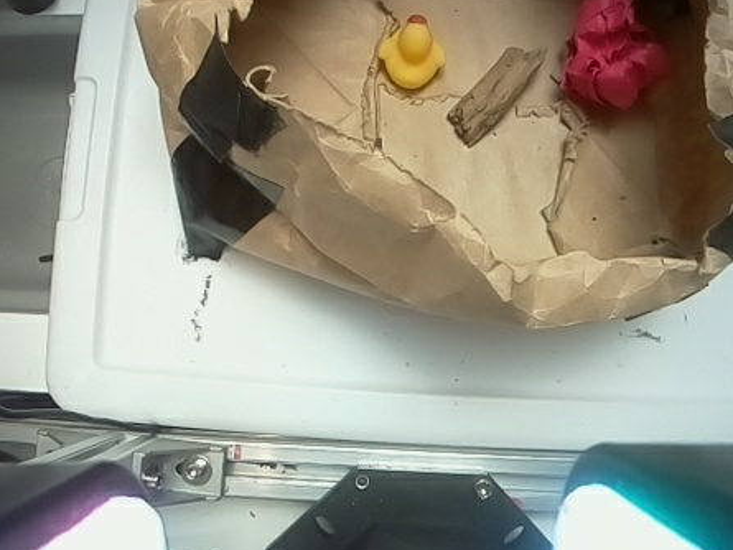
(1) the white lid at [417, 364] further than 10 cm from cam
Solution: yes
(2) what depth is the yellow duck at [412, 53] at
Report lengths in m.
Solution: 0.287 m
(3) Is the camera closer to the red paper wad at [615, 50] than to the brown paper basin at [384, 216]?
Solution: no
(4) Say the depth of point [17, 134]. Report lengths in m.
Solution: 0.347 m
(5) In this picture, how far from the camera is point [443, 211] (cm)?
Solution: 16.7 cm
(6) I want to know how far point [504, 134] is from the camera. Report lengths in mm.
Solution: 304 mm
